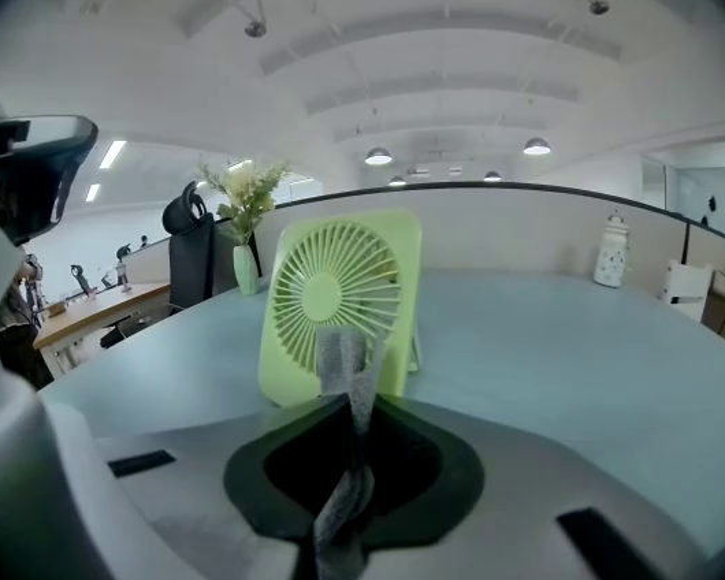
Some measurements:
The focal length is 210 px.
Operator: Please report the distance between the lens and the point at column 508, row 138. Reply in plain English.
Robot: Depth: 386 cm.
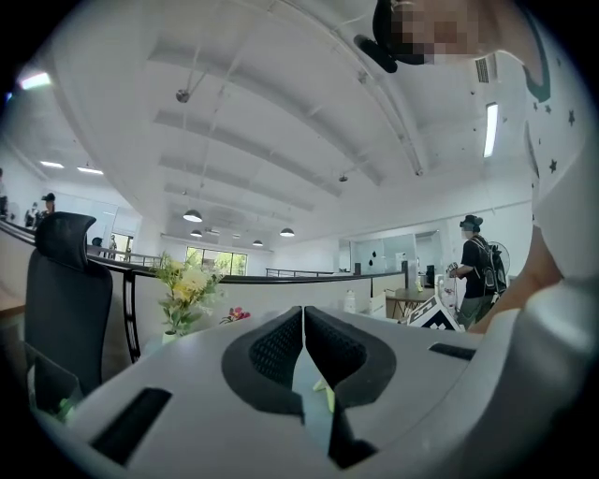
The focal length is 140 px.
Operator: Please report the distance between the lens and the point at column 403, row 243. Reply in plain English.
Robot: Depth: 429 cm.
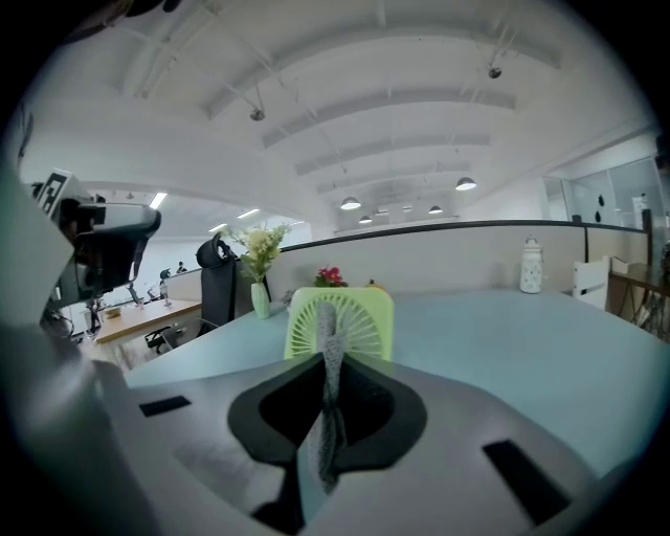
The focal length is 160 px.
Operator: Please report the distance between the lens and the point at column 196, row 238. Reply in plain English.
Robot: Depth: 473 cm.
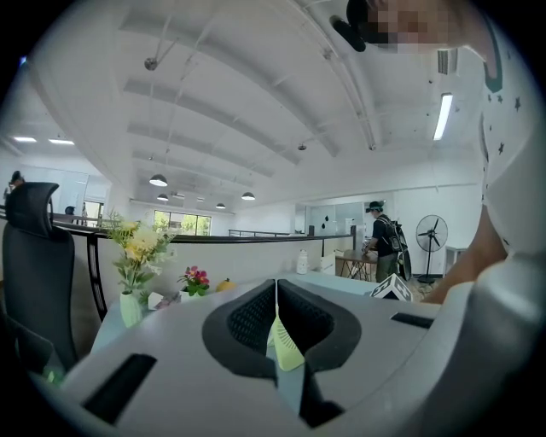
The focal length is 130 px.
Operator: Please report the distance between the lens and the point at column 199, row 163. Reply in plain English.
Robot: Depth: 428 cm.
